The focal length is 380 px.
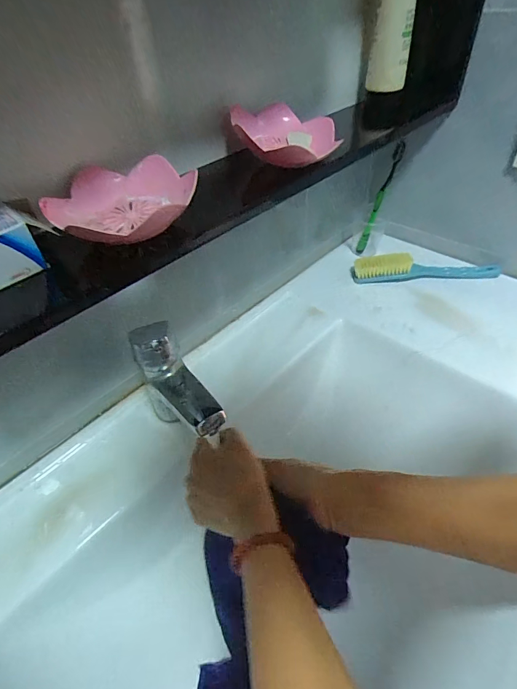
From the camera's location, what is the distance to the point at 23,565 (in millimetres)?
362

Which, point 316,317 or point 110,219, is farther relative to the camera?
point 316,317

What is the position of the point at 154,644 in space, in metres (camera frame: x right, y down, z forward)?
(-0.109, 0.314, 0.392)

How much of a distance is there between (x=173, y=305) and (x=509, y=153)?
512mm

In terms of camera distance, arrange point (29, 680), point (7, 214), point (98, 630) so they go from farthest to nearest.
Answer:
point (98, 630) > point (29, 680) > point (7, 214)

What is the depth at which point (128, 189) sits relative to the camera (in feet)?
1.05

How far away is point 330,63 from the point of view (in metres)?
0.51

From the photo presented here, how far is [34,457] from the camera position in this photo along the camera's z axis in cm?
42.4

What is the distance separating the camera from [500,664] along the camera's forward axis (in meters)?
0.29

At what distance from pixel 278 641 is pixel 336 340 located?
0.38 metres

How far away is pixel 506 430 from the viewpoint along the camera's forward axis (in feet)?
1.48

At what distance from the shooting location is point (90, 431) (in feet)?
1.48

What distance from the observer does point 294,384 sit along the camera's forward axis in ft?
1.73

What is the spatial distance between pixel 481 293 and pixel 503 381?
0.17 metres

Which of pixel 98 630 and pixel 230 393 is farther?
pixel 230 393

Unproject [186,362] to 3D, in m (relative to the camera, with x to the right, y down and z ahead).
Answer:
(-0.099, 0.025, 0.519)

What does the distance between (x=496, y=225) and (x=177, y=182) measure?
515 millimetres

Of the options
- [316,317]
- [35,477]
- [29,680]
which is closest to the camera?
[29,680]

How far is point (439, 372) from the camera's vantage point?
0.50m

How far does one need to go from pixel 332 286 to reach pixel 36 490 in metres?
0.50

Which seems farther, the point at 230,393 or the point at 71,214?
the point at 230,393

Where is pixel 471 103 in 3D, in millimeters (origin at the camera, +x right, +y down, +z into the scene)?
(295, -333, 521)

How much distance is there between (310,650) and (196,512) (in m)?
0.16
